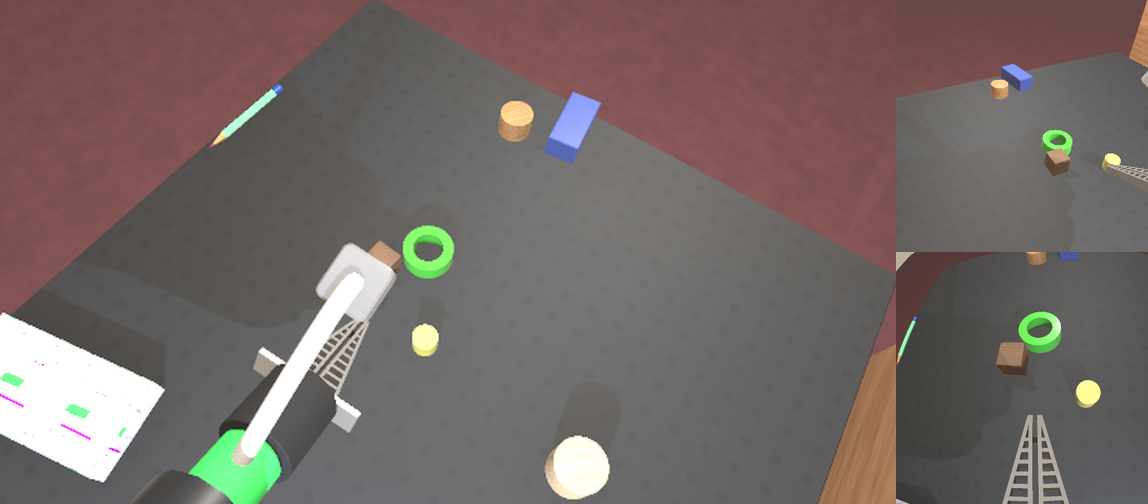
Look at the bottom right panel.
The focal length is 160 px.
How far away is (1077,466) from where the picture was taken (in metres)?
0.15

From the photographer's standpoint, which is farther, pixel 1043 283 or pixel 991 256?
pixel 991 256

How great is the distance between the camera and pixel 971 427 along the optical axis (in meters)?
0.19

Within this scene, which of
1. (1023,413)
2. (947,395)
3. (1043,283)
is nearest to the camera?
(1023,413)

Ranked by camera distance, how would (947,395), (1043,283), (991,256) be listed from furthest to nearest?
(991,256) → (1043,283) → (947,395)

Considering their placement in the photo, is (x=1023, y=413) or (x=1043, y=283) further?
(x=1043, y=283)

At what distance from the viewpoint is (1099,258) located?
256mm

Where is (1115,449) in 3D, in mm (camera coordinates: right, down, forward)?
(99, 77, 145)

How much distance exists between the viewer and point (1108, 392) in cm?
16.8

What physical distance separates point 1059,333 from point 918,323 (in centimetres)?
30.4

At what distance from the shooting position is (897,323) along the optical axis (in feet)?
5.81

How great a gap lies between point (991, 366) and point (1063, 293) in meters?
0.16

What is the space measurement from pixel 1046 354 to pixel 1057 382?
39mm

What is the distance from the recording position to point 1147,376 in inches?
6.34

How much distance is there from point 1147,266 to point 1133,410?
13.01 inches

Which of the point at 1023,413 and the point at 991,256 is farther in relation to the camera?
the point at 991,256

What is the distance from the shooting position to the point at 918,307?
1716mm

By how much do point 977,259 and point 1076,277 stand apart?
272 millimetres

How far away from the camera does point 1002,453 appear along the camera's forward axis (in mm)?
172

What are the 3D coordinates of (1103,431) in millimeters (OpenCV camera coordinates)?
(87, 58, 155)

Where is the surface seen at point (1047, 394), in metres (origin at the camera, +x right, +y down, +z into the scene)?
(0.029, 0.019, 0.184)

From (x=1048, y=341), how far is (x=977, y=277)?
251mm

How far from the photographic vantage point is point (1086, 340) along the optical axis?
0.644 ft
